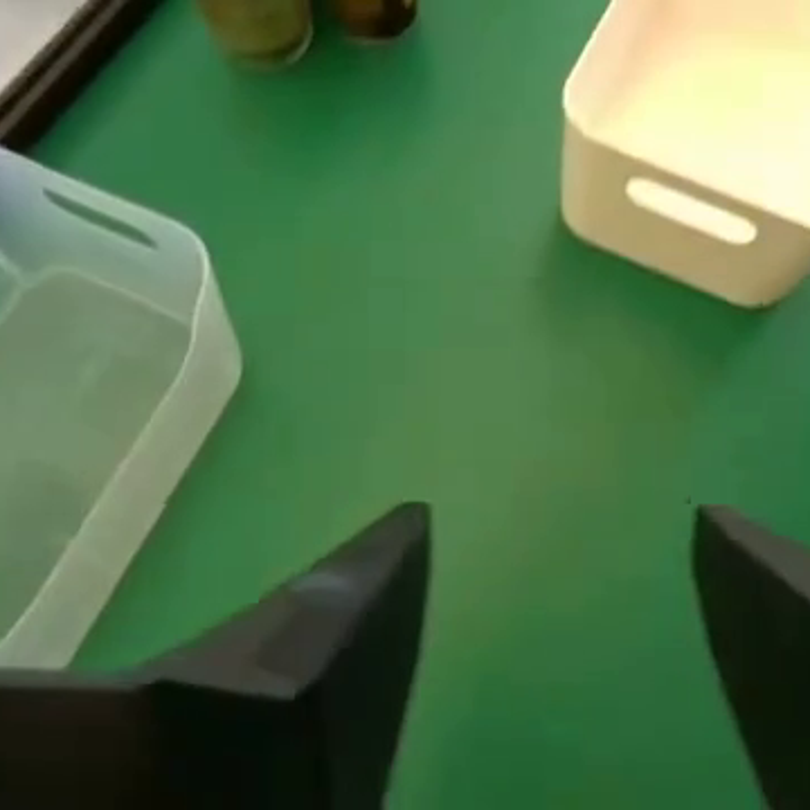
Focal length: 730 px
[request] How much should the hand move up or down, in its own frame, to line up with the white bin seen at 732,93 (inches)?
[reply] The gripper should go 3.3in up.
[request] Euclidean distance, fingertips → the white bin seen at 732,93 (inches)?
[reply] About 14.5in from the white bin seen at 732,93.
